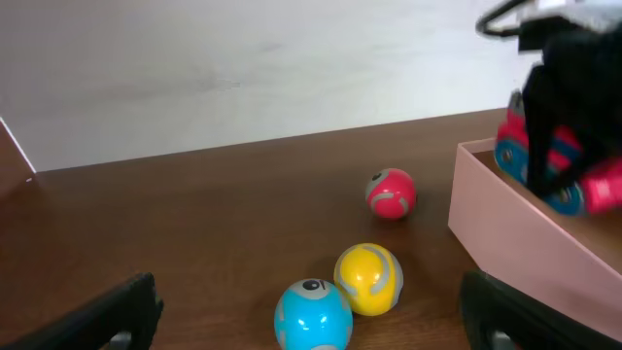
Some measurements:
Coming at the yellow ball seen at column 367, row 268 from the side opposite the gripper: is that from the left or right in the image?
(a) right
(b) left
a
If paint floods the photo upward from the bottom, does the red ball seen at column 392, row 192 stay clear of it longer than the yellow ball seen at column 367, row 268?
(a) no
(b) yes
b
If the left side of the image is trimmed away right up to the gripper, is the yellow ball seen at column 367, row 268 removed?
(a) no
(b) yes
a
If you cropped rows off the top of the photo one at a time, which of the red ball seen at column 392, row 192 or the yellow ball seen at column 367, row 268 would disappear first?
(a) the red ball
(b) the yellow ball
a
